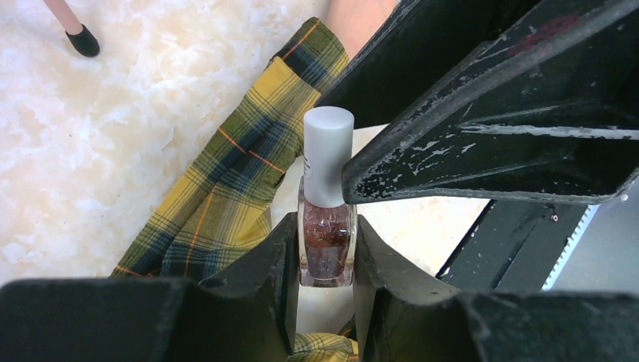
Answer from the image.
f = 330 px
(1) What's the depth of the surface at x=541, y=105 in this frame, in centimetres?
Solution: 8.6 centimetres.
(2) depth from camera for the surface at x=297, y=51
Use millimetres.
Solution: 301 millimetres.
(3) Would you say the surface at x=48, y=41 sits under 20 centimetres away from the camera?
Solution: No.
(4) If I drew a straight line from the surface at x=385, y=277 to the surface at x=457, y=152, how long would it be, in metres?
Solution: 0.041 metres.
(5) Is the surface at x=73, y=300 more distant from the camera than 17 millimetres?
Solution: Yes.
